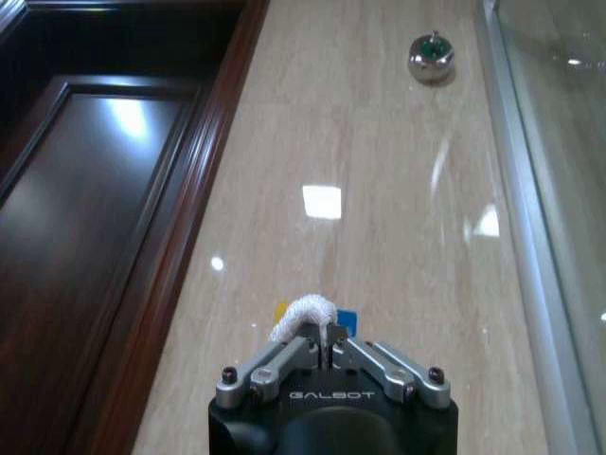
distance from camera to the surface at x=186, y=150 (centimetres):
74.7
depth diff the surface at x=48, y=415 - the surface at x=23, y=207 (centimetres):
-20.7
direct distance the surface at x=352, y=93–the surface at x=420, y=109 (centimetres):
13.8
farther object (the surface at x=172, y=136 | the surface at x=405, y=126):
surface at x=172, y=136
